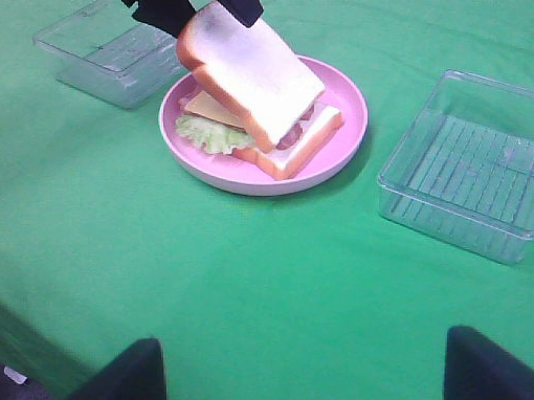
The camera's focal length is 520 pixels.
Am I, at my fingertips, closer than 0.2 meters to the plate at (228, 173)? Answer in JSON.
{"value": false}

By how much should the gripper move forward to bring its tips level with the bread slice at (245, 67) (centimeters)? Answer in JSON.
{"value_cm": 38.9}

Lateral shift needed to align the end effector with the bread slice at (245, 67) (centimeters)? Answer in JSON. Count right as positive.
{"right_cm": -3.8}

